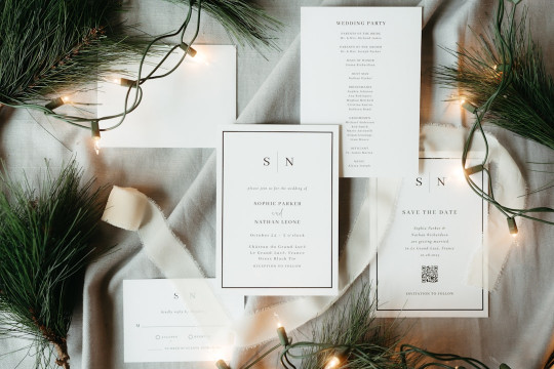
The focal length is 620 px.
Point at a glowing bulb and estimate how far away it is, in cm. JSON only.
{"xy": [95, 135], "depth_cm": 62.7}
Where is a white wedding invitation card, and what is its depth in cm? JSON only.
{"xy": [364, 84], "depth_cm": 64.9}
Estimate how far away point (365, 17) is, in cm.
64.4
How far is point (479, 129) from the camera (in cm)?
65.6
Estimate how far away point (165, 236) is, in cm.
65.1
